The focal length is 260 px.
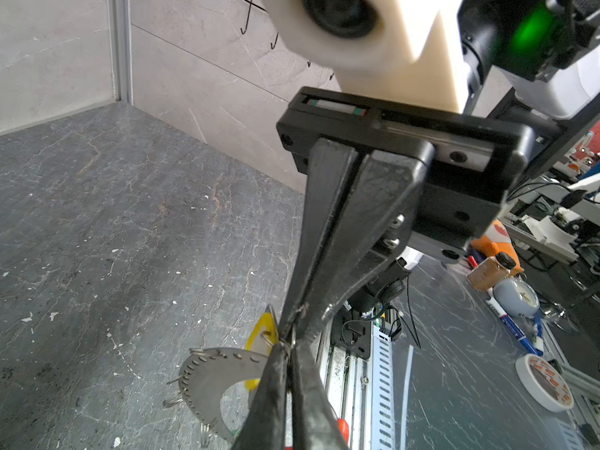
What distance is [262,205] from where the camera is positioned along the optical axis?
62.5cm

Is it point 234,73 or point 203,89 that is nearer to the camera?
point 234,73

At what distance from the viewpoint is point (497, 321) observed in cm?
64.9

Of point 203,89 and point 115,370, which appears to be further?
point 203,89

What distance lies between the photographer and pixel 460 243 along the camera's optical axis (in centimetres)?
12.6

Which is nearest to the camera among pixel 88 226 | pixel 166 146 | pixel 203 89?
pixel 88 226

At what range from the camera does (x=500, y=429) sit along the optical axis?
46.2 centimetres

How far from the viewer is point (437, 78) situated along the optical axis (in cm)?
8.5

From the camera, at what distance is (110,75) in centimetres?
67.5

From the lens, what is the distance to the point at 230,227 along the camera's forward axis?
539mm

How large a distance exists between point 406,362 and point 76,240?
586 millimetres

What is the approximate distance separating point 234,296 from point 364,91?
394 millimetres

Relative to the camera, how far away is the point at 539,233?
1050mm

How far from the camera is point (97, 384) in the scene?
0.30 meters

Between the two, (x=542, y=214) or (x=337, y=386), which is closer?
(x=337, y=386)

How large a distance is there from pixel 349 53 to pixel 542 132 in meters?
0.39

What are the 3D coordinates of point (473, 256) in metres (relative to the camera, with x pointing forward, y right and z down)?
(0.794, 0.513, 0.084)

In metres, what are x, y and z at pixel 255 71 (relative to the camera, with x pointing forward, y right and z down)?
(0.633, -0.114, -0.366)

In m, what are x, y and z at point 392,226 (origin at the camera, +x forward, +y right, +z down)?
(0.116, 0.041, 0.000)

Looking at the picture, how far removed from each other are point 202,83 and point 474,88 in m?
0.72

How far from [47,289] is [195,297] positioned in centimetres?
19.2

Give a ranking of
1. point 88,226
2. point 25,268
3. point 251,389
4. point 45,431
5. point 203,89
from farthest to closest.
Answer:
point 203,89 → point 88,226 → point 25,268 → point 45,431 → point 251,389

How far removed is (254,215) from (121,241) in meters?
0.26
